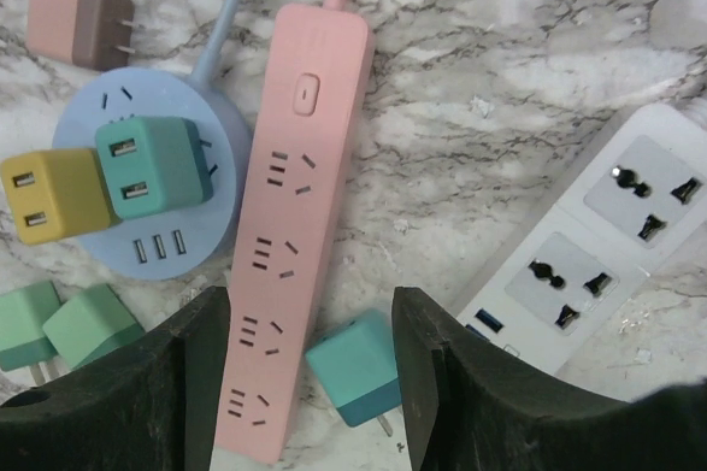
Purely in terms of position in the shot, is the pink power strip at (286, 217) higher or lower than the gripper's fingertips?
Higher

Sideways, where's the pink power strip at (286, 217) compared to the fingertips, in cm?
Left by 1.6 cm

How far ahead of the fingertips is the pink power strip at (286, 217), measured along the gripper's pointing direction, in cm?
About 8.4 cm

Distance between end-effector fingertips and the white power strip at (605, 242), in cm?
About 13.5 cm

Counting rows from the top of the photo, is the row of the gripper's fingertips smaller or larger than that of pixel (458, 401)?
Smaller

